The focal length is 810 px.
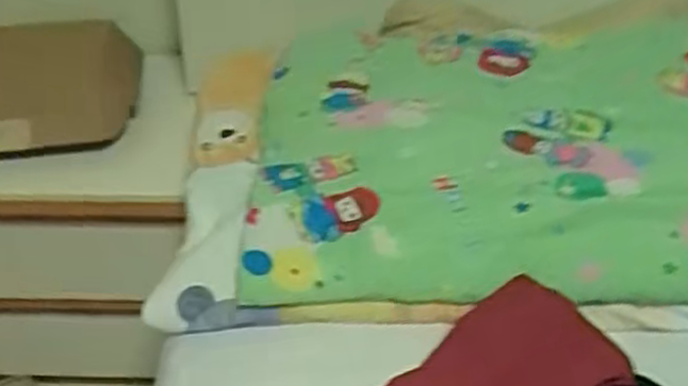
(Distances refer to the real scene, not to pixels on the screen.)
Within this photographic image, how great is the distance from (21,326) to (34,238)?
231 millimetres

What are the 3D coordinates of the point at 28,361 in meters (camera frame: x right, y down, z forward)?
(-0.555, 0.296, 1.408)

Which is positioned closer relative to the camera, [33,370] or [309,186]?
[309,186]

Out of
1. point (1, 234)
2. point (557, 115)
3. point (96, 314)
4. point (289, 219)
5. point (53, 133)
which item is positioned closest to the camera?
point (289, 219)

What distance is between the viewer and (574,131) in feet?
3.315

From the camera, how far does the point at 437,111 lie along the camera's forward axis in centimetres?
102.4

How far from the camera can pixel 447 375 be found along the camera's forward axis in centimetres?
78.8

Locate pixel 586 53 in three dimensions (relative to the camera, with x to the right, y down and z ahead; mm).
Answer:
(320, -184, 1085)

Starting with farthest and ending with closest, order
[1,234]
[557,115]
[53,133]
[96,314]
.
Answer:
[53,133], [96,314], [1,234], [557,115]

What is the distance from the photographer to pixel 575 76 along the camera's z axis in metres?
1.052

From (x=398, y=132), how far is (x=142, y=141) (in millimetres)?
521

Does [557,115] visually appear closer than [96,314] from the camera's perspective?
Yes

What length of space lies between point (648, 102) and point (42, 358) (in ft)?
3.492

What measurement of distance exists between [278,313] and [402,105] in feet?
0.989

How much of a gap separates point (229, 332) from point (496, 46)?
0.532 m

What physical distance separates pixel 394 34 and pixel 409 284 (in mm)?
499

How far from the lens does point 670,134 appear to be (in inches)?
39.10

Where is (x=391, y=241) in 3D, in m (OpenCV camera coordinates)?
(0.053, 0.055, 0.908)

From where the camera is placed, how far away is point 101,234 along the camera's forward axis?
1211 mm

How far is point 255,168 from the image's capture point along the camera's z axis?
101.9 centimetres

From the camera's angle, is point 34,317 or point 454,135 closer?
point 454,135

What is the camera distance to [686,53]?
1.067 meters

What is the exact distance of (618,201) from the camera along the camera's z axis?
0.919 metres
